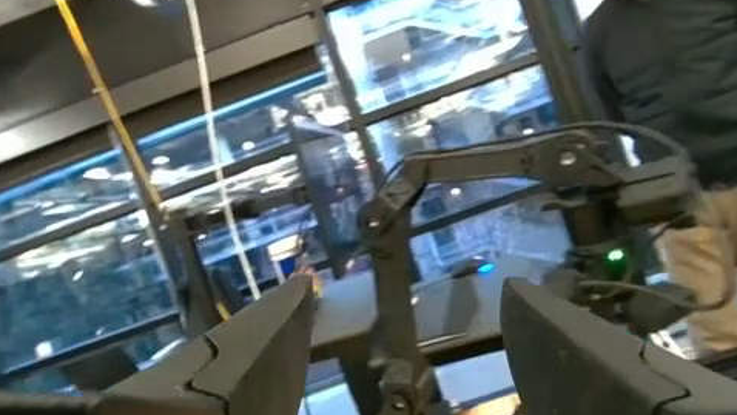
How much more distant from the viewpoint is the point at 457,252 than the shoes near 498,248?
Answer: not in view
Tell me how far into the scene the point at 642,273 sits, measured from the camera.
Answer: 0.57 m
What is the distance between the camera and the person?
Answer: 1.34 m
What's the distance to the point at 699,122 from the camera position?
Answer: 1.36 m
